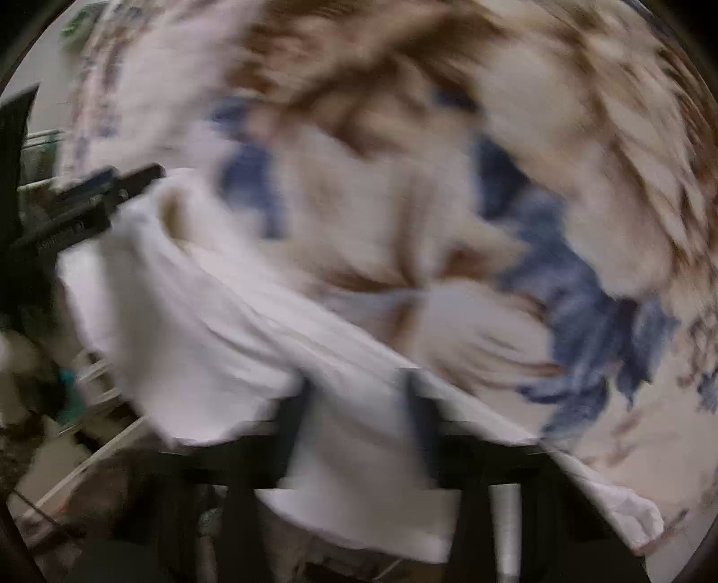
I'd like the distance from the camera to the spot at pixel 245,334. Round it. Around 12 cm.
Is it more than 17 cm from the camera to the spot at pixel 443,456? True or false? False.
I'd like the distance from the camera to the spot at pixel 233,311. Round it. Around 12 cm.
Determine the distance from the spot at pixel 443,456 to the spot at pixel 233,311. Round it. Around 10 cm.
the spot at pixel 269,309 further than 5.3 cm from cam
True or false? True.
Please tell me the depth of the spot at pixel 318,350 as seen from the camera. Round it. Around 11 cm.
